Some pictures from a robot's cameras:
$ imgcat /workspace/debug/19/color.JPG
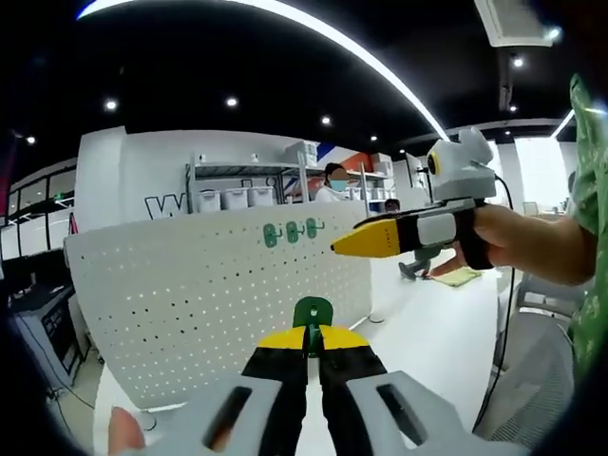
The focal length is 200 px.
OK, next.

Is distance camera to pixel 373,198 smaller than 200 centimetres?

no

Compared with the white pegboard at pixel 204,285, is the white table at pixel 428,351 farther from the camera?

yes

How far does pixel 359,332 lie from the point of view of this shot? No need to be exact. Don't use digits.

fifty-two centimetres

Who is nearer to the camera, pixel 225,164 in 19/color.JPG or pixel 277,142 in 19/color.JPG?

pixel 225,164 in 19/color.JPG

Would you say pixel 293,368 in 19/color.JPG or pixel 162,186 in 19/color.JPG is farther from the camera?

pixel 162,186 in 19/color.JPG

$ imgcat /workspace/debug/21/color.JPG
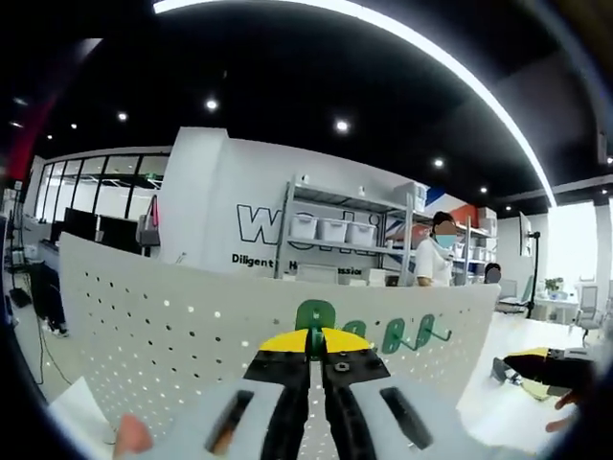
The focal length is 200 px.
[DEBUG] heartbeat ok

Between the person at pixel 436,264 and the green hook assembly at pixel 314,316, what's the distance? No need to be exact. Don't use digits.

one hundred fifty-seven centimetres

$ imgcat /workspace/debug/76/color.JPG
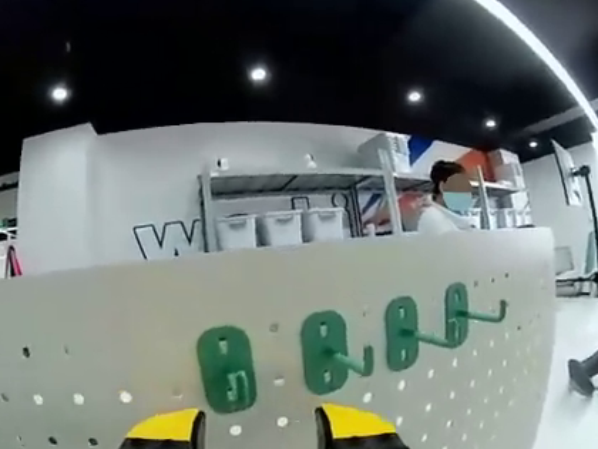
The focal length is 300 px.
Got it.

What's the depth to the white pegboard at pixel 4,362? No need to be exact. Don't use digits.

eight centimetres

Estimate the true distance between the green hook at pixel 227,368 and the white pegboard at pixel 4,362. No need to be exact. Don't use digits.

twelve centimetres

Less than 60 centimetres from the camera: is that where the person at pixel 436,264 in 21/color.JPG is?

no

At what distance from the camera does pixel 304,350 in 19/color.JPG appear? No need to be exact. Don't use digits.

nine centimetres

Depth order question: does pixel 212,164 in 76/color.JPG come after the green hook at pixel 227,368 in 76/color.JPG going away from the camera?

yes

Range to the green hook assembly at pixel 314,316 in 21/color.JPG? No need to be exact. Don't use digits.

twelve centimetres

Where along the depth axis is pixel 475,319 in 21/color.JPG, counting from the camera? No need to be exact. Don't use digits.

twenty-three centimetres

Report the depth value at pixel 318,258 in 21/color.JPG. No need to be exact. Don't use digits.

two hundred sixty-six centimetres

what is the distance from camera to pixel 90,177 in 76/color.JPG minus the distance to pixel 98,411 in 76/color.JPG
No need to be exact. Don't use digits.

one hundred ninety-six centimetres

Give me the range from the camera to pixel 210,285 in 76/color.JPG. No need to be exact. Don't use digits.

thirteen centimetres

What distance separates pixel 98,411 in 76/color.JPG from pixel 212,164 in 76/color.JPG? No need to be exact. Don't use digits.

two hundred five centimetres

